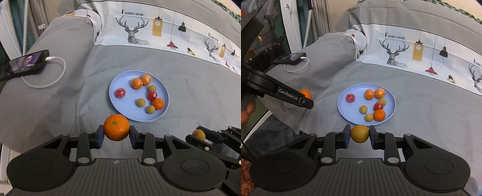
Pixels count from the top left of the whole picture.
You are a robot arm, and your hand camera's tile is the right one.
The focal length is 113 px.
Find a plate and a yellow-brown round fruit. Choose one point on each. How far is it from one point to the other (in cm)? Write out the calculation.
Plate: pixel (345, 111), depth ≈ 37.4 cm
Yellow-brown round fruit: pixel (360, 133), depth ≈ 12.6 cm
Difference across the image ≈ 5.1 cm
Depth difference = 37.4 - 12.6 = 24.8 cm
Total distance = √(difference across the image² + depth difference²) = √(5.1² + 24.8²) = 25.3 cm
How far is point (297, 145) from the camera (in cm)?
7.3
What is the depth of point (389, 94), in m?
0.405
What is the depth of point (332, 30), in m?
0.963
